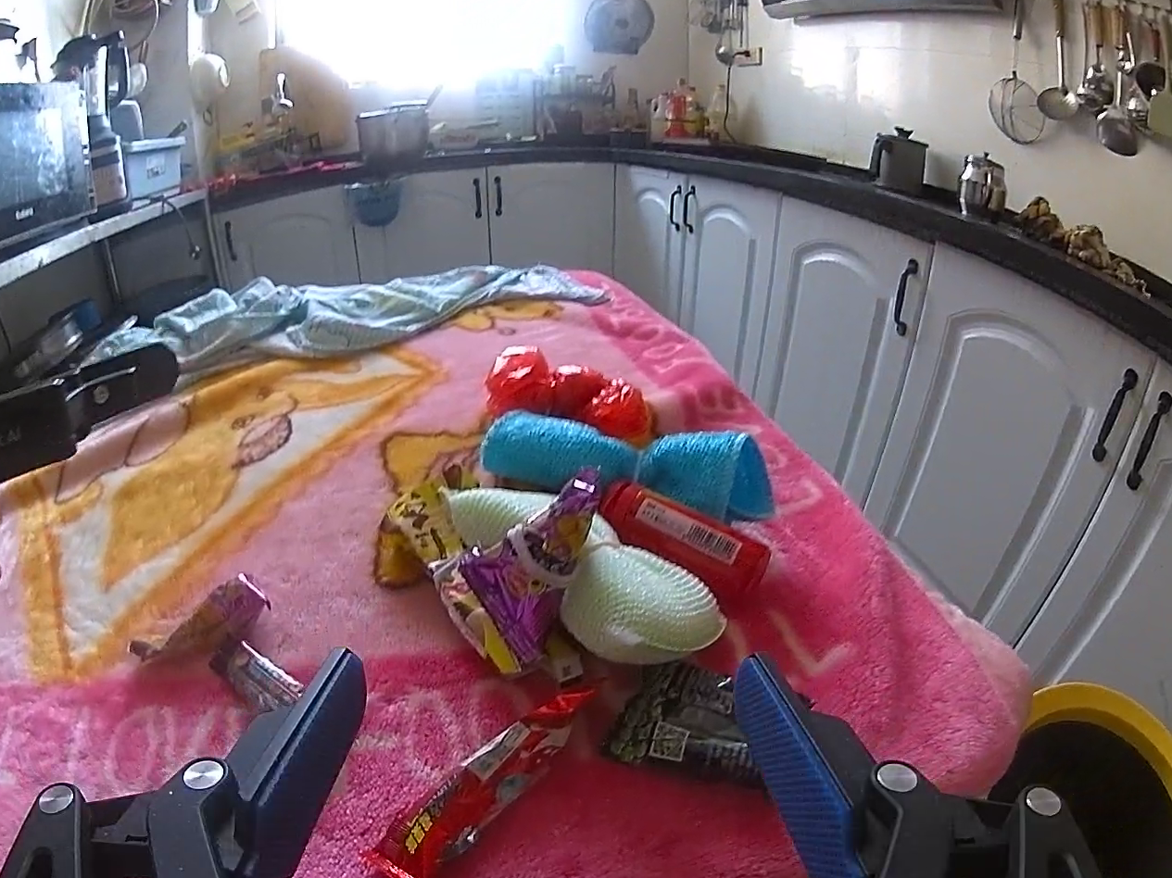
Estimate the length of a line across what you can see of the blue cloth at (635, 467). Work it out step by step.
Actual size ≈ 16.3 cm
Endpoints: (482, 453), (768, 480)
Size in the image = √((768 − 482)² + (480 − 453)²) = 287 px
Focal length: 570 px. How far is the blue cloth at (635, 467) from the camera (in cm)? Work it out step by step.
Depth = focal length × actual size / size in the image = 570 × 16.3 / 287 = 32.4 cm
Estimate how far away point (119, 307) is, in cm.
123.7
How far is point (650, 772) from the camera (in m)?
0.207
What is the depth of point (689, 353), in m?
0.511
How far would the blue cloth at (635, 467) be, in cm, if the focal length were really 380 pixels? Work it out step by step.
Depth = focal length × actual size / size in the image = 380 × 16.3 / 287 = 21.6 cm
